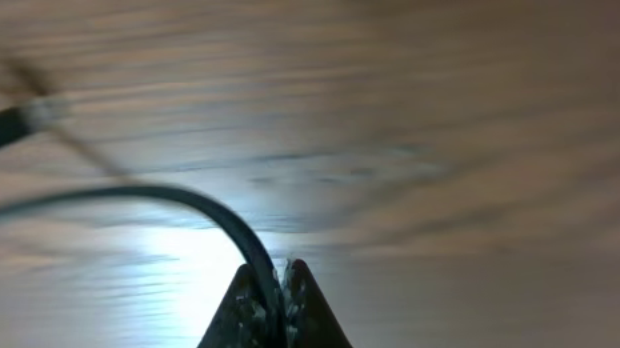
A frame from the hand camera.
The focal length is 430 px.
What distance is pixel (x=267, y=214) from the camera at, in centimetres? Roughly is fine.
about 21 centimetres

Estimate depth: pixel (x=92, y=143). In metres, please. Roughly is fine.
about 0.19 metres

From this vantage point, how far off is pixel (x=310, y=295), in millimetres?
about 80 millimetres

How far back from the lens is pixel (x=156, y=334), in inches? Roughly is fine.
about 9 inches

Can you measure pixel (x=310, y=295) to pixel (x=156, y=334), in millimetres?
about 177 millimetres

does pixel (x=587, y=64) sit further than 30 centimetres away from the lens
nope

